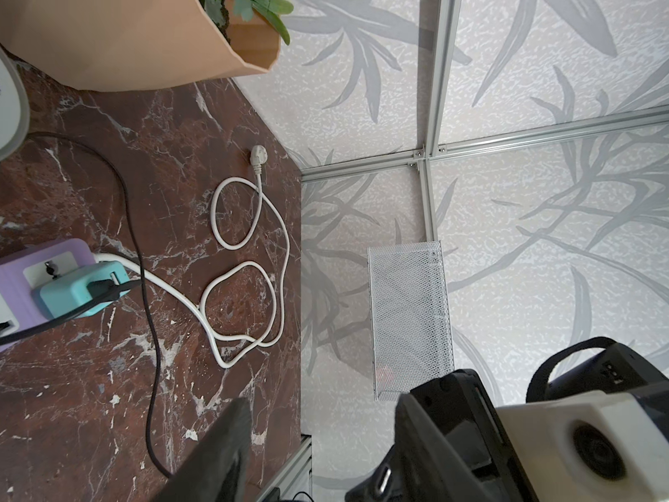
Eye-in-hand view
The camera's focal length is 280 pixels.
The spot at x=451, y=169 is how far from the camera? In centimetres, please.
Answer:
Roughly 82.9 centimetres
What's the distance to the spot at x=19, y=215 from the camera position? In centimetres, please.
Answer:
Roughly 20.9 centimetres
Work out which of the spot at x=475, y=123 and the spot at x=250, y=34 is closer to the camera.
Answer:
The spot at x=250, y=34
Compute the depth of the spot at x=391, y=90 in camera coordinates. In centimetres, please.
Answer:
Roughly 62.9 centimetres
